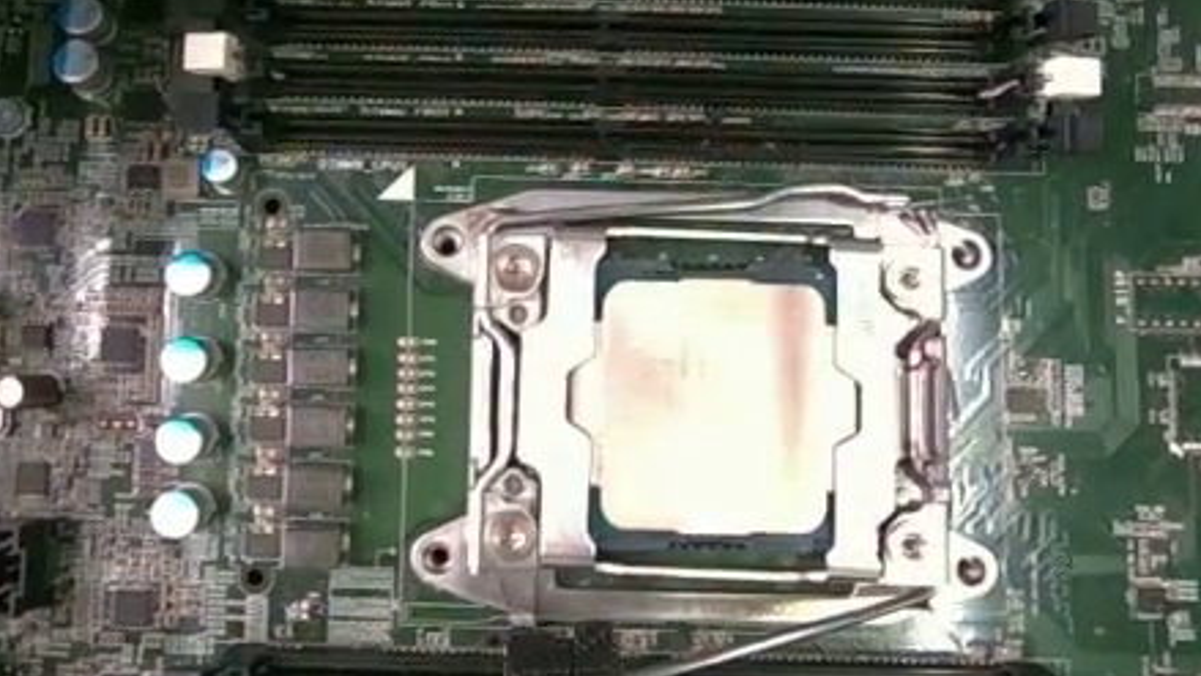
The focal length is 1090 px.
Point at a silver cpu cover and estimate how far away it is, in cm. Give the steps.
Location: (712, 370)
Edge pixels: (475, 407), (948, 401)
Apparent size = sqrt((948 - 475)**2 + (407 - 401)**2) = 473 px
Real size ~ 8.3 cm
Depth = focal length * real size / apparent size = 1090 * 8.3 / 473 = 19.1 cm
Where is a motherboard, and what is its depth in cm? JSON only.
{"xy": [398, 288], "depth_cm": 19.6}
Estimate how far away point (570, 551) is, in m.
0.18
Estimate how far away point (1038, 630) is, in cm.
19.0
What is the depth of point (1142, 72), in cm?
20.1
